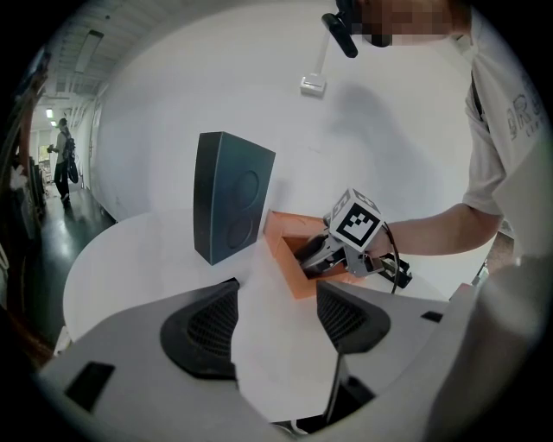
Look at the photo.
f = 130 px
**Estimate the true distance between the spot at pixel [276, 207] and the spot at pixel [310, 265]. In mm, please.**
362 mm

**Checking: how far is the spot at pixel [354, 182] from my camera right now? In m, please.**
0.459 m

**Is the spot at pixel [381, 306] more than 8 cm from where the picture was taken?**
no

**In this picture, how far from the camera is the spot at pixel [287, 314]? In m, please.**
0.189 m

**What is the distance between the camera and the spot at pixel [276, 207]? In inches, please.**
21.9 in

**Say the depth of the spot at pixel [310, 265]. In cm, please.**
22.7 cm

